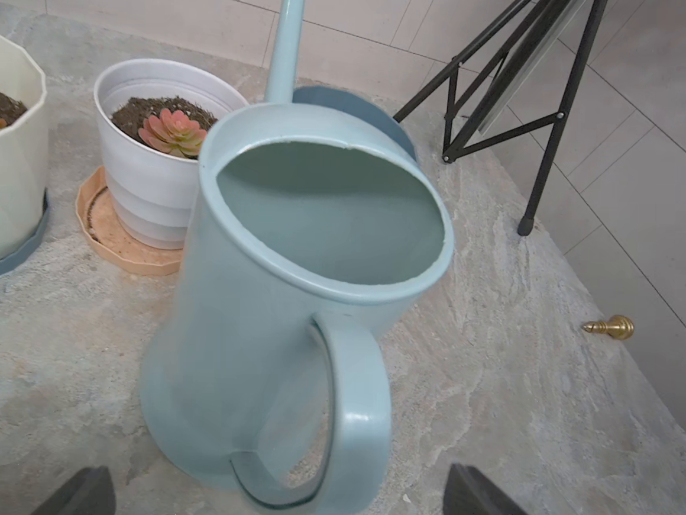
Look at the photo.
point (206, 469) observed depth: 24.3 centimeters
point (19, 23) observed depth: 43.9 centimeters
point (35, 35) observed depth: 43.5 centimeters
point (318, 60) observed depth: 69.3 centimeters
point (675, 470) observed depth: 45.8 centimeters
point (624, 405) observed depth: 48.2 centimeters
